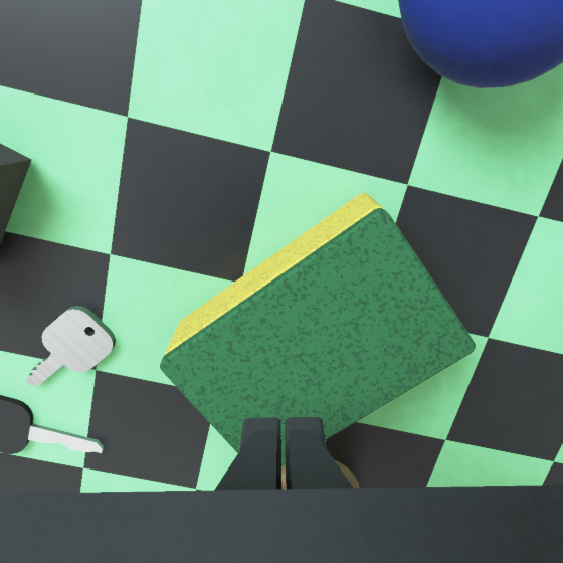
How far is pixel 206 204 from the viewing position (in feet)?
0.60

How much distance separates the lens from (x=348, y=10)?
0.16 meters

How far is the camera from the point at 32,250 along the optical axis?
188 millimetres

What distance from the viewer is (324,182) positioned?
0.18m

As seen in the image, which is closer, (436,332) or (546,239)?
(436,332)

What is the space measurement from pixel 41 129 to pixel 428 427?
0.643 ft

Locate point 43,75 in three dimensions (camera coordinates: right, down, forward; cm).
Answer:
(-8.2, -7.1, 16.8)

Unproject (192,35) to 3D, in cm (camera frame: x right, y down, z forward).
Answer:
(-3.0, -8.2, 16.4)

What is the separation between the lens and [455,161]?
0.18 m

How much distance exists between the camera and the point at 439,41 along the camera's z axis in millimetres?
129

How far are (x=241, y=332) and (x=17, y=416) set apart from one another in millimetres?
119

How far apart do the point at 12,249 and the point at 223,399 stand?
0.10m

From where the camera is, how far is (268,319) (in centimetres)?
15.8

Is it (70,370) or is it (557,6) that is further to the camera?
(70,370)

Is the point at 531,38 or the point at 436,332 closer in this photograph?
the point at 531,38

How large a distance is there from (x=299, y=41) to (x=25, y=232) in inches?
4.82

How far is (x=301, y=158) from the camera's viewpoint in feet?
0.58
